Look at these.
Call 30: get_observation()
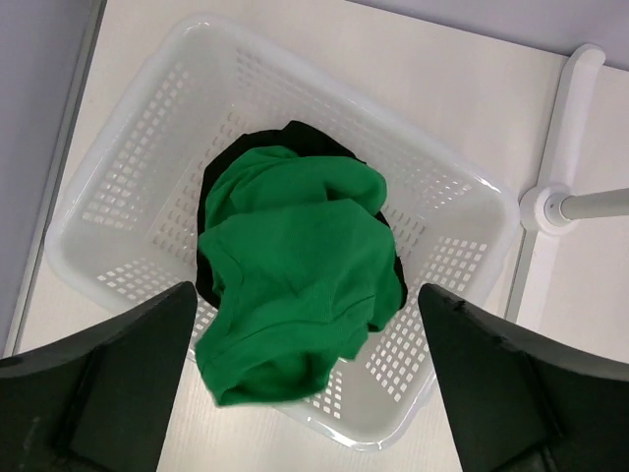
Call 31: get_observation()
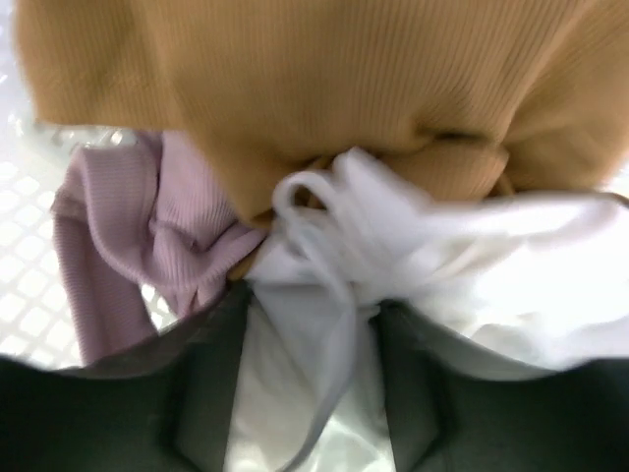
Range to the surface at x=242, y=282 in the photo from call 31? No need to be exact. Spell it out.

Five inches

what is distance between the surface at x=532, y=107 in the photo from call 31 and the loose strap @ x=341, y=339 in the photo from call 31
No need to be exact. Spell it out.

Three inches

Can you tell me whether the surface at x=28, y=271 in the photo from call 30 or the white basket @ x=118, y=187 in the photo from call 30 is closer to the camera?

The white basket @ x=118, y=187 in the photo from call 30

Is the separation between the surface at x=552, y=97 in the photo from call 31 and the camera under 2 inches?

No

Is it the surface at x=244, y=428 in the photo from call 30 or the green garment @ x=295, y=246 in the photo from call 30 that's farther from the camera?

The surface at x=244, y=428 in the photo from call 30

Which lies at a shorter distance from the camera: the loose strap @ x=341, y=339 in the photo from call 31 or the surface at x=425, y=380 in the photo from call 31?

The surface at x=425, y=380 in the photo from call 31

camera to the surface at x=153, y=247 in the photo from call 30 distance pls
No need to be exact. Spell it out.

Sixteen inches

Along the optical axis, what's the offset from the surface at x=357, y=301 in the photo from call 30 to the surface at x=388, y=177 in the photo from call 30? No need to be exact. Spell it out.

Three inches

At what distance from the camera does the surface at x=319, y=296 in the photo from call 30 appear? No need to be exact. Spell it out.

Thirteen inches

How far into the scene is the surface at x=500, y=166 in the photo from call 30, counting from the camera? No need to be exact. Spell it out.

Seventeen inches

